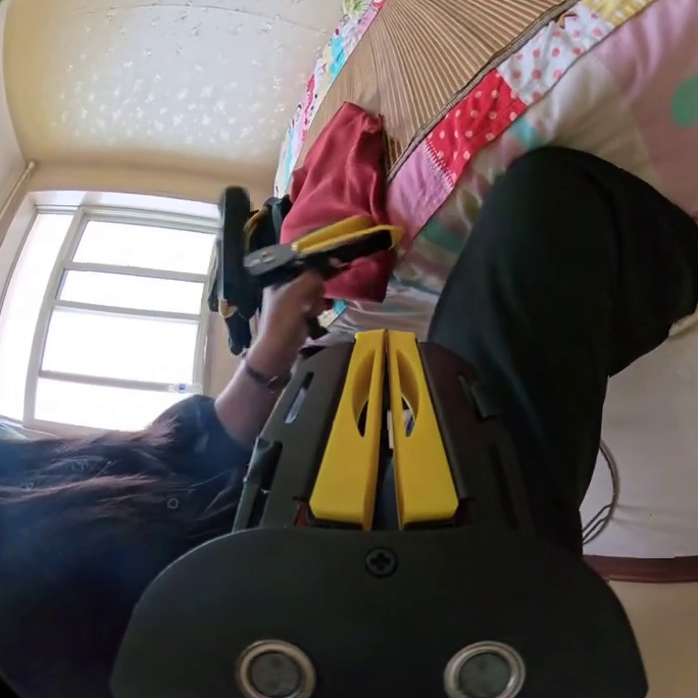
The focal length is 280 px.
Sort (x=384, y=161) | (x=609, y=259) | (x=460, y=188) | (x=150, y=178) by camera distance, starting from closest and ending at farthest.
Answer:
(x=609, y=259) → (x=460, y=188) → (x=384, y=161) → (x=150, y=178)

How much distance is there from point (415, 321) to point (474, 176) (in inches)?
14.07

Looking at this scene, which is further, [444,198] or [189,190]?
[189,190]

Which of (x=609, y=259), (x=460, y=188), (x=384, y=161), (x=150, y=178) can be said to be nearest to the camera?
(x=609, y=259)

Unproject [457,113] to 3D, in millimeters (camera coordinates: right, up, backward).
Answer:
(107, 245, -218)

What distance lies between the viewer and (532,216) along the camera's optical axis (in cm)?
17.6

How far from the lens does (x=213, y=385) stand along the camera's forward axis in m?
1.935

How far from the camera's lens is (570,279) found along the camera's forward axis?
159mm

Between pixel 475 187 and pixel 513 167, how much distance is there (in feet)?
0.178

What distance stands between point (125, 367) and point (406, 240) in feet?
7.359

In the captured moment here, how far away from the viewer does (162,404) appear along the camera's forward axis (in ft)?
5.921

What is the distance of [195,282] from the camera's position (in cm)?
208.7

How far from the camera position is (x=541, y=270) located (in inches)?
6.65

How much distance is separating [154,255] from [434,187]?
253.9 centimetres

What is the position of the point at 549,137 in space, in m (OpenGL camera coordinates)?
(0.175, 0.191, -0.169)

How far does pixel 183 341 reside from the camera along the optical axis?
1.960m

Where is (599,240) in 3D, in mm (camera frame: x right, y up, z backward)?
(189, 83, -152)

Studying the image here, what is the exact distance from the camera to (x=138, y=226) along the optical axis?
6.556 feet

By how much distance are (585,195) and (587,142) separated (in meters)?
0.078

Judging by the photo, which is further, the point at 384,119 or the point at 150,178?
the point at 150,178

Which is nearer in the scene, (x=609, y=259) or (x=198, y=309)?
(x=609, y=259)

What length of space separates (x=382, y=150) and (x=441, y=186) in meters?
0.167

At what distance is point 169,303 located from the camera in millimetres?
1981
